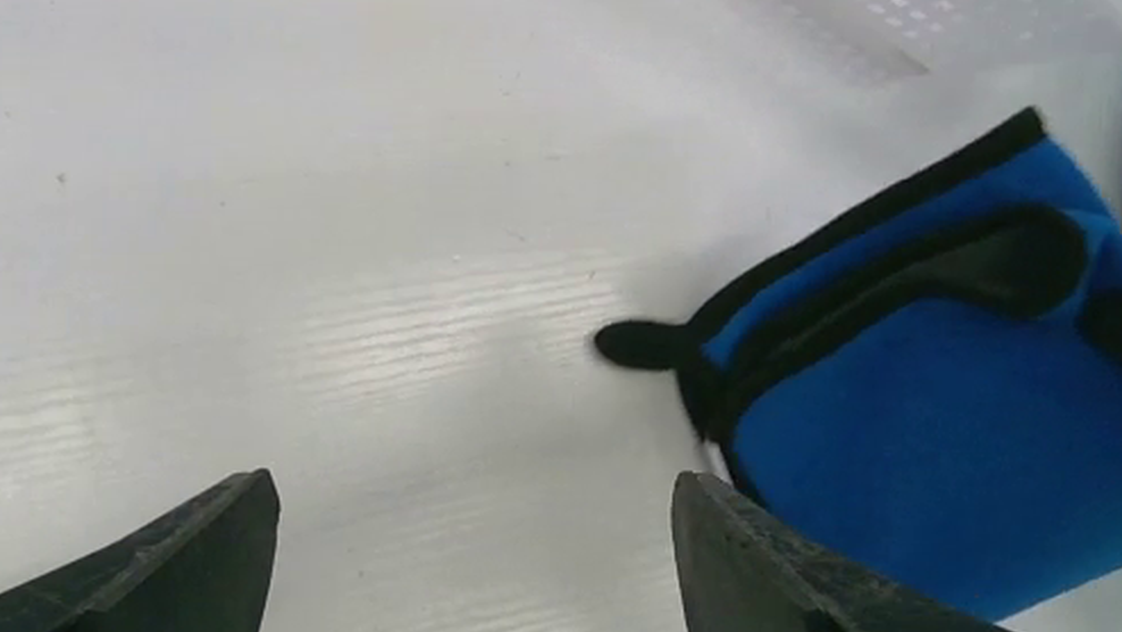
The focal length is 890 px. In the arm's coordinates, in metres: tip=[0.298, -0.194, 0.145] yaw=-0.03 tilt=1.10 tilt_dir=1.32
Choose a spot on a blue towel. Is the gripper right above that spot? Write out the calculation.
Blue towel: at (952, 385)
Spot straight below the gripper: (319, 513)
Offset right in the picture ≈ 0.179 m
Offset up in the picture ≈ 0.037 m
Picture right, in the arm's axes = (cos(yaw), sin(yaw)) = (cos(-0.03), sin(-0.03)) = (1.000, -0.030)
Picture up, in the arm's axes = (-sin(yaw), cos(yaw)) = (0.030, 1.000)
Move = offset right × picture right + offset up × picture up = 0.179 × (1.000, -0.030) + 0.037 × (0.030, 1.000) = (0.180, 0.032) m
New position = tip + move = (0.298, -0.194) + (0.180, 0.032) = (0.478, -0.162) m
Length of the move = √(0.180² + 0.032²) = 0.183 m
Lined up (within 0.02 m)? 0.183 ≥ 0.02, so no
